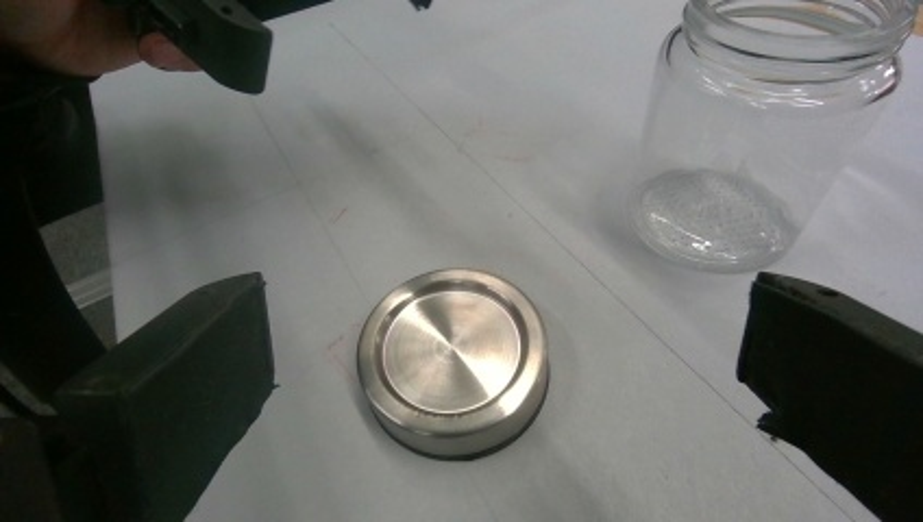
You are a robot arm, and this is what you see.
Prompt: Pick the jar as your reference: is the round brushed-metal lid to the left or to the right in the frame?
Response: Left.

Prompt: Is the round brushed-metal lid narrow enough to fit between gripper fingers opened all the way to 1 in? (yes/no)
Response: No.

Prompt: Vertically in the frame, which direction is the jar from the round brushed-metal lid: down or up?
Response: Up.

